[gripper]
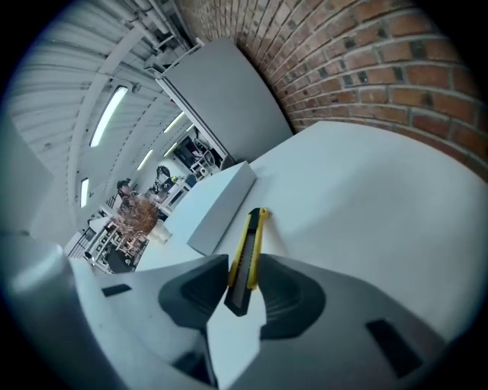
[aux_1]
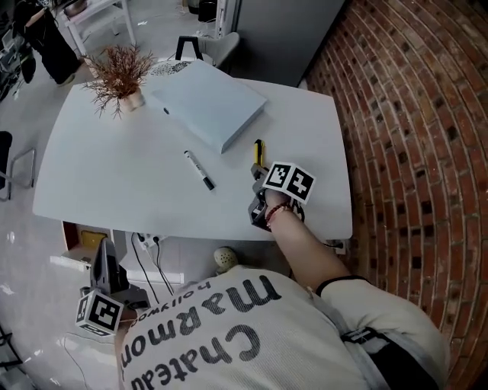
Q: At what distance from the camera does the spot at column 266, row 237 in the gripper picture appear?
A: The distance from the camera to the spot at column 266, row 237 in the gripper picture comes out to 17.4 cm.
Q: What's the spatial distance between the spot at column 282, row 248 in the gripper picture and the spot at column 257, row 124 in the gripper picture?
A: Measured in 3D, the distance from the spot at column 282, row 248 in the gripper picture to the spot at column 257, row 124 in the gripper picture is 82.4 cm.
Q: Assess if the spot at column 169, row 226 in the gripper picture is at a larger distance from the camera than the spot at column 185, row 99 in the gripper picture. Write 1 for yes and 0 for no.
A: 0
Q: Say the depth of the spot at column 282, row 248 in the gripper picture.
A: Seen from the camera, the spot at column 282, row 248 in the gripper picture lies at a depth of 14.7 cm.
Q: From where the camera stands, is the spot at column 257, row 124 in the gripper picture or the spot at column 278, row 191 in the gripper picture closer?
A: Comparing the spot at column 257, row 124 in the gripper picture with the spot at column 278, row 191 in the gripper picture, the nearer to the camera is the spot at column 278, row 191 in the gripper picture.
